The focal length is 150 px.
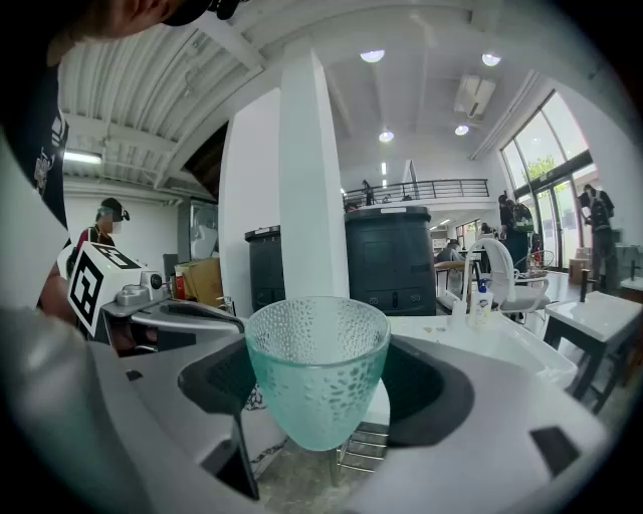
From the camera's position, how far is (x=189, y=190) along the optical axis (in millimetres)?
2099

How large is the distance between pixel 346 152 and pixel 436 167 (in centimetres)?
364.3

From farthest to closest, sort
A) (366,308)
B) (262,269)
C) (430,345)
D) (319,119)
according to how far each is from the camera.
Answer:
(262,269) → (319,119) → (366,308) → (430,345)

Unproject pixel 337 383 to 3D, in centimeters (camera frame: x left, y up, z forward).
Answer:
(-0.6, -5.0, 5.0)

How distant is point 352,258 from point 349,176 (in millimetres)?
6033

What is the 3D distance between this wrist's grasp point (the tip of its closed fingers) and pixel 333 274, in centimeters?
41.5

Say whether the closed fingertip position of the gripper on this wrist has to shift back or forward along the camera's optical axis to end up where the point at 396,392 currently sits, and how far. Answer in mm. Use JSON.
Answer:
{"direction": "back", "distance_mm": 50}

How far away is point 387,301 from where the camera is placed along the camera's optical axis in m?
0.743

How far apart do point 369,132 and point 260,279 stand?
5636 mm

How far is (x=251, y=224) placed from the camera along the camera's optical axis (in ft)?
4.216

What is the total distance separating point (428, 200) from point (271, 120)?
552.8 cm

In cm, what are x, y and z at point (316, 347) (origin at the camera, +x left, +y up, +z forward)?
(0.4, -6.6, 10.1)

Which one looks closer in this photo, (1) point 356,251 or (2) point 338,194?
(2) point 338,194

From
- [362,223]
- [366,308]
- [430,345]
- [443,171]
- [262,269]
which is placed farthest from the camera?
[443,171]

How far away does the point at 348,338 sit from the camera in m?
0.097

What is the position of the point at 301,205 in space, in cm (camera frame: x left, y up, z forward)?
(7.6, 19.5, 54.6)

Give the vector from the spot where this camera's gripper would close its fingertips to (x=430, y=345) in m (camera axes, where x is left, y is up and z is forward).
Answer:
(-0.058, 0.011, -0.050)

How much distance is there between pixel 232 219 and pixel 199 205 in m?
0.984

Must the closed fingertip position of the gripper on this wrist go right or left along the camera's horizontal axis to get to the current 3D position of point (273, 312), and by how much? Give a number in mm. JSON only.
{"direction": "left", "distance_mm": 23}

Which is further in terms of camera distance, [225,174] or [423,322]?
[225,174]

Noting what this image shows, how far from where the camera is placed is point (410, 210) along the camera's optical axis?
0.668 meters

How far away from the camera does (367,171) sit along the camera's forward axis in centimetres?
556.7

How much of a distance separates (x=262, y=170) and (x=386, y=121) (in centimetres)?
490.2

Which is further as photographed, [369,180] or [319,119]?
[369,180]

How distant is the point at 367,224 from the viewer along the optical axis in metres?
0.754

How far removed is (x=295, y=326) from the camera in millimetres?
96

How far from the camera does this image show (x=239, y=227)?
3.917 feet
